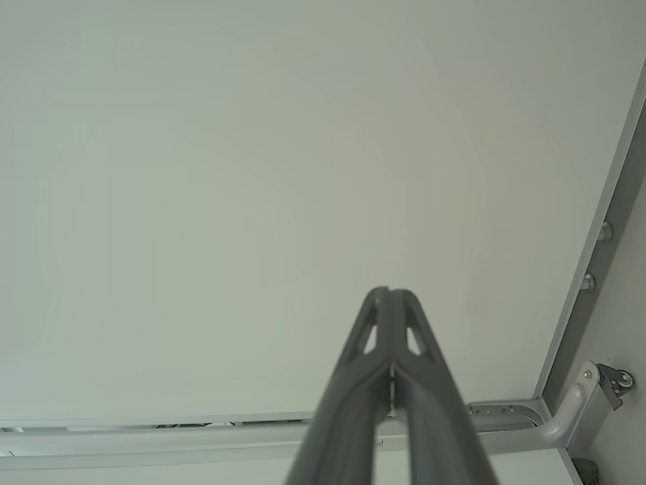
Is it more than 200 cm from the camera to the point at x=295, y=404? No
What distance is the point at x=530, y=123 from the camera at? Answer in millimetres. 578 mm
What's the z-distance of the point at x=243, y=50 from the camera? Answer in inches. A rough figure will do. 22 in
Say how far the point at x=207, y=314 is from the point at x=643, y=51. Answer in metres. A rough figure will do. 0.79 m
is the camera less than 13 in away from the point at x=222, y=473 No
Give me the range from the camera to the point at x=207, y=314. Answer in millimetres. 760 mm
